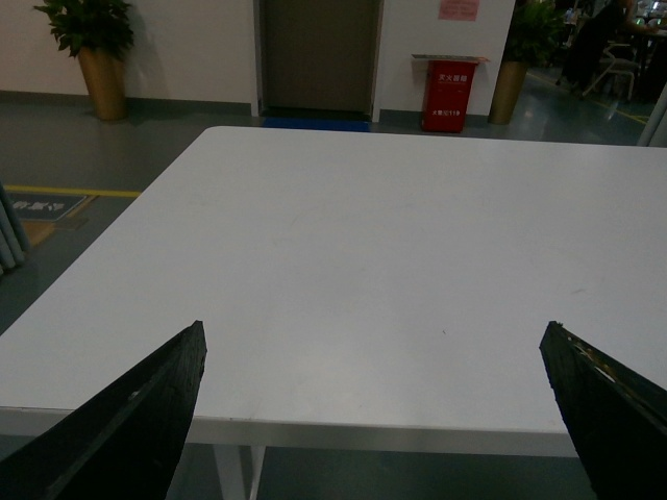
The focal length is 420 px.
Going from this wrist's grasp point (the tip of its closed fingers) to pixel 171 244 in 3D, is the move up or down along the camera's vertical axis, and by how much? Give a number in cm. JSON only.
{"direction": "up", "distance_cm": 3.3}

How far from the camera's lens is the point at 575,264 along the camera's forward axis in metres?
0.398

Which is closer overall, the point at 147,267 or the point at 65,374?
the point at 65,374

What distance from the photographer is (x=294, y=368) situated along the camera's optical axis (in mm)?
269

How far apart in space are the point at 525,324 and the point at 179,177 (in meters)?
0.453

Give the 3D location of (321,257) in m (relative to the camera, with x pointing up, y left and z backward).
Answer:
(-0.001, 0.011, -0.390)

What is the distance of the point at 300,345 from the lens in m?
0.289

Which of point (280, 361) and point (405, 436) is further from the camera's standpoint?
point (280, 361)

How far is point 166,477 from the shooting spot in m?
0.083

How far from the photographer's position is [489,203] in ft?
1.679

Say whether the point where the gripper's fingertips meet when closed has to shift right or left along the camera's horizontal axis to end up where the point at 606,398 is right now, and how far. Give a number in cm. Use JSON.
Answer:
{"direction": "right", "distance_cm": 4.4}

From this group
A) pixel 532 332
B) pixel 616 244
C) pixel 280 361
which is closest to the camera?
pixel 280 361

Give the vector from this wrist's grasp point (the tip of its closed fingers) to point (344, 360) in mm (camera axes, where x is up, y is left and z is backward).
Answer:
(-48, 2, -175)

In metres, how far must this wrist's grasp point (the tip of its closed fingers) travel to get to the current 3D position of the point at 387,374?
0.176

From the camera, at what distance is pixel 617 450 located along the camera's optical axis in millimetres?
77

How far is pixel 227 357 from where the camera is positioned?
0.276 m

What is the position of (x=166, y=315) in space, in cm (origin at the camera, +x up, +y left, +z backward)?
(-4.4, 12.6, -31.2)

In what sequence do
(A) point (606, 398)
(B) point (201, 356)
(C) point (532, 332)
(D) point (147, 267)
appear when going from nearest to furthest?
(A) point (606, 398) < (B) point (201, 356) < (C) point (532, 332) < (D) point (147, 267)

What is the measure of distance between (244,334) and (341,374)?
0.077 metres

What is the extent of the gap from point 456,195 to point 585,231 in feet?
0.493

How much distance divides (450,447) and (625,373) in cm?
18.3

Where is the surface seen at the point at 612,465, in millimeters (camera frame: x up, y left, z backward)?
(-40, -53, -79)

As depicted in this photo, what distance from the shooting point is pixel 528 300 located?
0.344m

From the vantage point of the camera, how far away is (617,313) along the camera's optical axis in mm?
334

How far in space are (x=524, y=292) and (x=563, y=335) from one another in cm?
28.4

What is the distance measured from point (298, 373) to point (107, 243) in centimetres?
25.3

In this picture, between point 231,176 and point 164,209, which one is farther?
point 231,176
